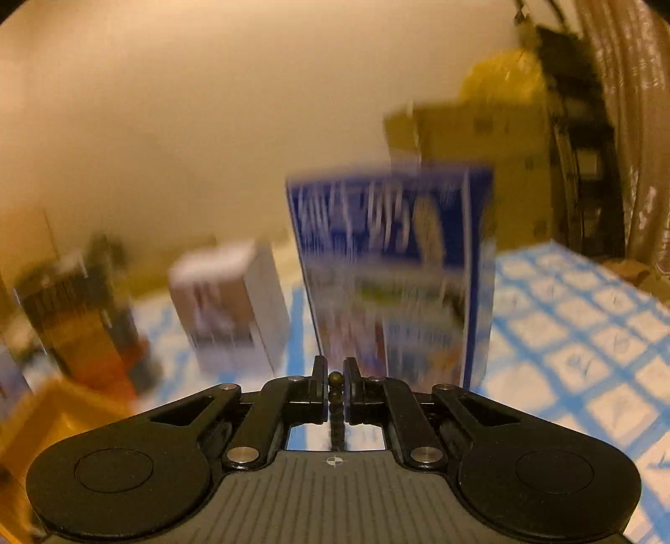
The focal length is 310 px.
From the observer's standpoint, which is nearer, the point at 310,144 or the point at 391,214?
the point at 391,214

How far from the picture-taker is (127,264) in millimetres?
1107

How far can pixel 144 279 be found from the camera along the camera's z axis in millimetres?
907

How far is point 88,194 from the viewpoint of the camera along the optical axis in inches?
41.44

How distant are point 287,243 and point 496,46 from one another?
52.24 inches

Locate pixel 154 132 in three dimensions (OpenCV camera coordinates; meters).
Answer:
(-0.738, -0.645, 1.011)

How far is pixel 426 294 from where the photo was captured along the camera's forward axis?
0.305 meters

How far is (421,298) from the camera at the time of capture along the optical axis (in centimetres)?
31.1

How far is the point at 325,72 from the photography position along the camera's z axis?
1.003 m

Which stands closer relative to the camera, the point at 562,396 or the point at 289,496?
the point at 289,496

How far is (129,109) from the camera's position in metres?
0.944

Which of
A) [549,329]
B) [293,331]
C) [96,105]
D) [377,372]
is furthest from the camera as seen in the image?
[96,105]

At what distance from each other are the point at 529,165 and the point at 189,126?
3.933ft

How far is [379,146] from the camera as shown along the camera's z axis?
3.752 ft

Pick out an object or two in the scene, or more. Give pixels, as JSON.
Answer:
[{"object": "dark round-bead strand", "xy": [335, 402]}]

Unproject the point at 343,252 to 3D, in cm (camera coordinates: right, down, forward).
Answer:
(1.1, -4.2, 35.2)

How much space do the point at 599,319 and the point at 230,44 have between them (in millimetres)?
1452

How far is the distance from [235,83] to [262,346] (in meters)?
1.072
